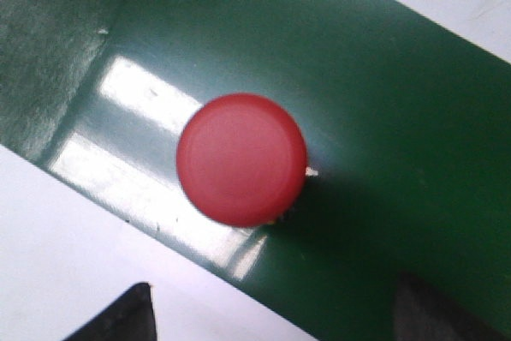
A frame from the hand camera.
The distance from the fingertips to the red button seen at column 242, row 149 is 5 cm.
